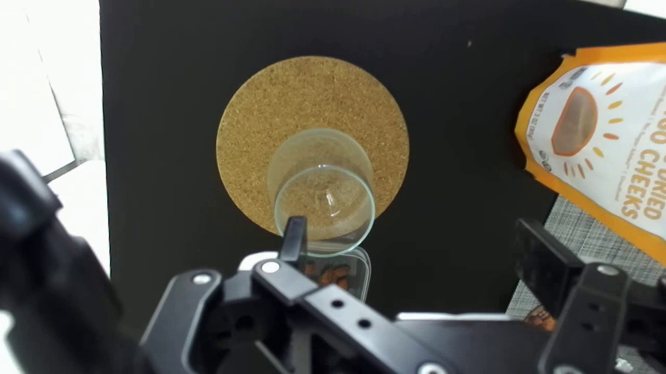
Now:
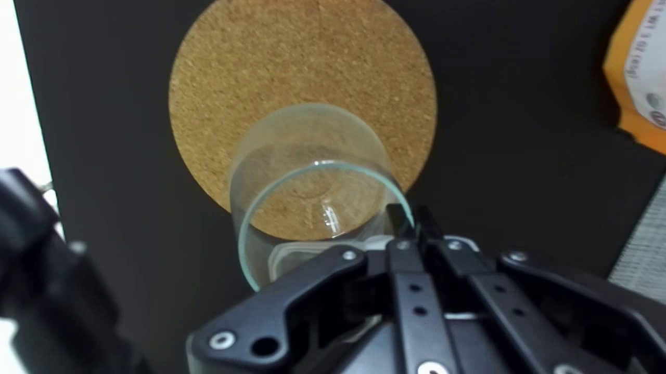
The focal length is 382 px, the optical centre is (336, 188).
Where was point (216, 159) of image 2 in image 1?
[248, 181]
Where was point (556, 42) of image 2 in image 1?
[486, 113]
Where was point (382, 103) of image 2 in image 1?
[372, 146]
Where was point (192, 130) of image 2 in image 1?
[232, 159]
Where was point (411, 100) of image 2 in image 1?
[392, 145]
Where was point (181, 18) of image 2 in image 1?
[233, 79]
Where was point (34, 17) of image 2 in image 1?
[118, 70]
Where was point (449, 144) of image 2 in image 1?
[416, 175]
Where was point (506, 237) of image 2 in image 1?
[452, 242]
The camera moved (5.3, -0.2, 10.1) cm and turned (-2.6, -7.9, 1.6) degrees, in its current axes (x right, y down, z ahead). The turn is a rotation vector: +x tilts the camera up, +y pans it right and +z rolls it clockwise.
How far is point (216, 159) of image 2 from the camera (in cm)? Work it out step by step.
In image 1: (248, 181)
Lens distortion: small
Without the rotation = (248, 181) rotated by (2.6, 7.9, -1.6) degrees = (302, 166)
Shift in x = 302 − 216 = 86 px
Pixels from centre = 302 − 336 = -34 px
Depth = (focal length × move right − pixels from centre × move ahead) / shift = (382 × 5.3 − (-34) × 10.1) / 86 = (2024.6 − (-343.4)) / 86 = 2368 / 86 = 27.5 cm
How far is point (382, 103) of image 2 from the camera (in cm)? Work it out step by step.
In image 1: (372, 146)
Lens distortion: small
Without the rotation = (372, 146) rotated by (2.6, 7.9, -1.6) degrees = (425, 125)
Shift in x = 425 − 382 = 43 px
Pixels from centre = 425 − 336 = 89 px
Depth = (focal length × move right − pixels from centre × move ahead) / shift = (382 × 5.3 − 89 × 10.1) / 43 = (2024.6 − 898.9) / 43 = 1125.7 / 43 = 26.2 cm
